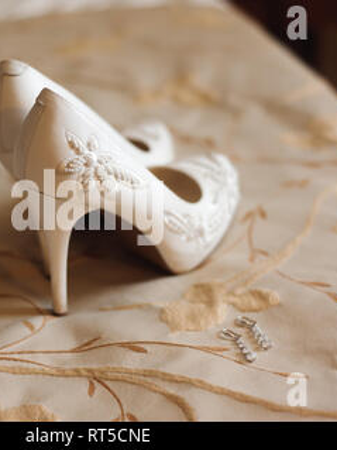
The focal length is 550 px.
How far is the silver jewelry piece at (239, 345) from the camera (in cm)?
46.6
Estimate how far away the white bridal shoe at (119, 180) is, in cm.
48.6
